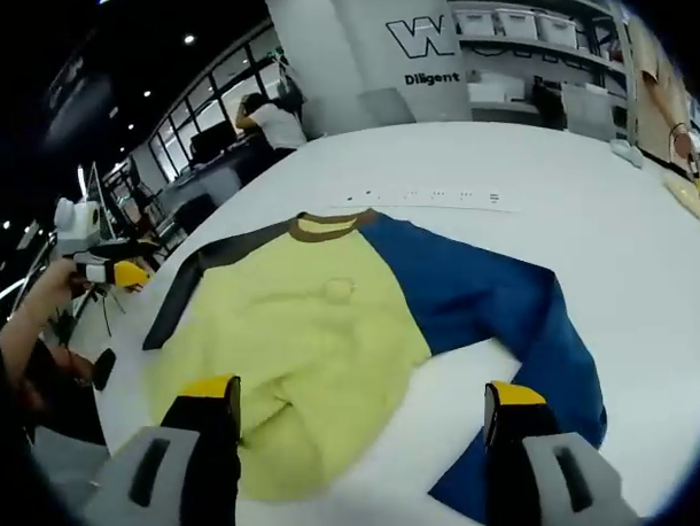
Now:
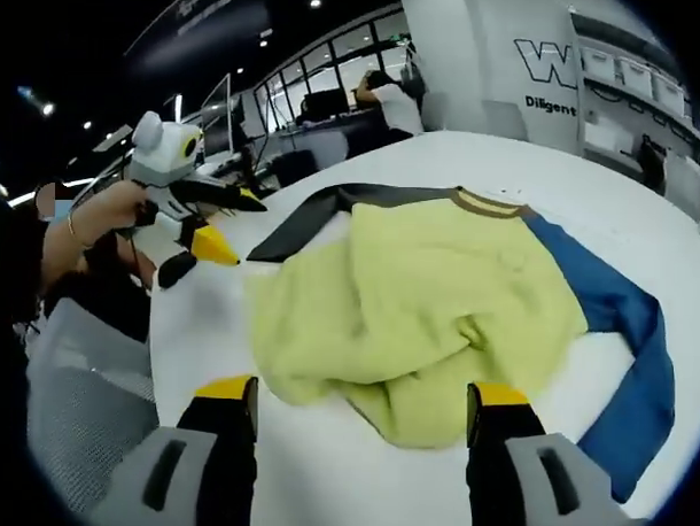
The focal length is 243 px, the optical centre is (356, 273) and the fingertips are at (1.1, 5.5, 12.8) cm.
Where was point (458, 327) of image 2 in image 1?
[271, 392]
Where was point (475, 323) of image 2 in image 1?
[283, 385]
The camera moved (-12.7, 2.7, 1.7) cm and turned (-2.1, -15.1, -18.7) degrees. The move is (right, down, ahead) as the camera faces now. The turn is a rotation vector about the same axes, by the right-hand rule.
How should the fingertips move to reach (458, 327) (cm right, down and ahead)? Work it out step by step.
Same point in image 1: (271, 392)
Lens distortion: too large to triangulate
Estimated depth: about 17.6 cm
Right of the camera: about 8.0 cm
Down from the camera: about 4.3 cm
From the fingertips = (right, down, depth) - fingertips = (8.0, 4.3, 17.6) - (1.1, 5.5, 12.8) = (6.9, -1.2, 4.8) cm
Between the fingers? no
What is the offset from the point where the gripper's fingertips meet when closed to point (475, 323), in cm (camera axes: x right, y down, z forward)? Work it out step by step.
Same point in image 1: (283, 385)
Lens distortion: too large to triangulate
Estimated depth: about 17.5 cm
Right of the camera: about 9.5 cm
Down from the camera: about 4.0 cm
From the fingertips = (right, down, depth) - fingertips = (9.5, 4.0, 17.5) - (1.1, 5.5, 12.8) = (8.4, -1.5, 4.7) cm
Between the fingers? no
